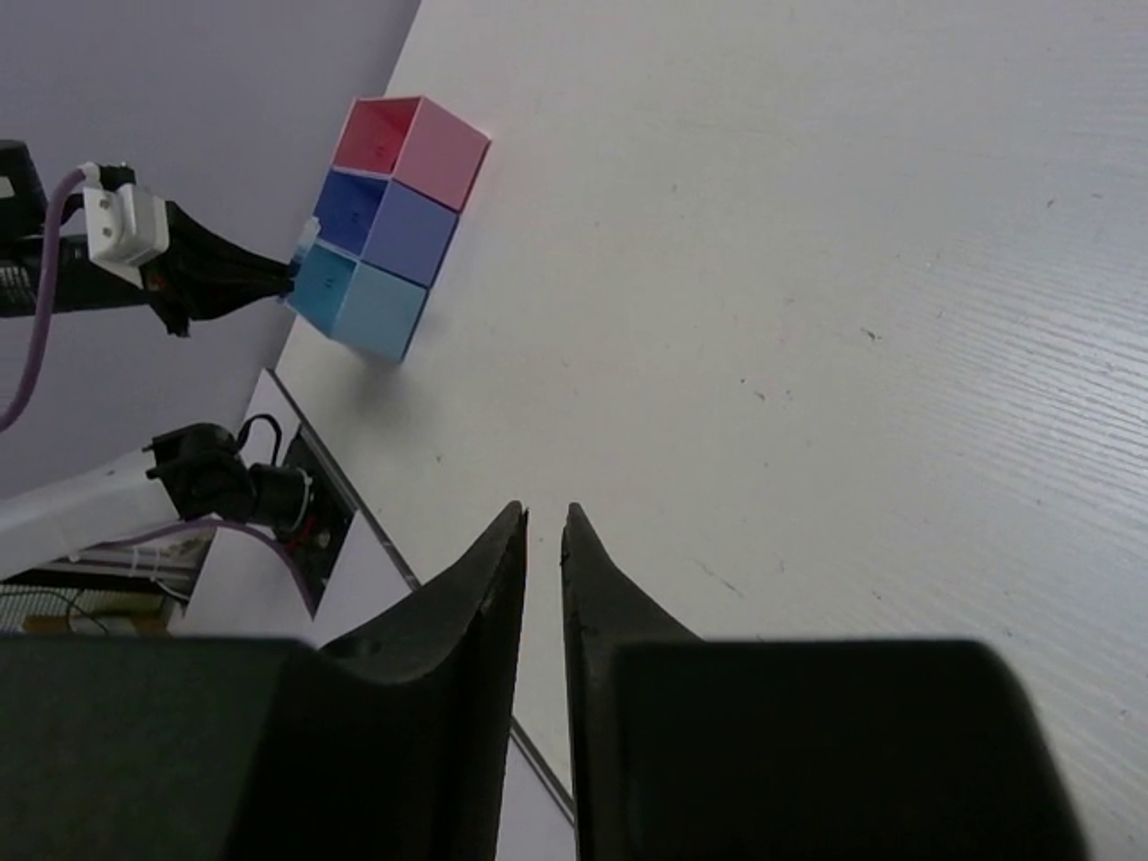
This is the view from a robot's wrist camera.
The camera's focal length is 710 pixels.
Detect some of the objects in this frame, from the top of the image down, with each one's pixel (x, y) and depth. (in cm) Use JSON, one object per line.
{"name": "pink box", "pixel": [413, 142], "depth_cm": 59.5}
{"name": "light blue box", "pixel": [361, 305], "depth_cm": 62.2}

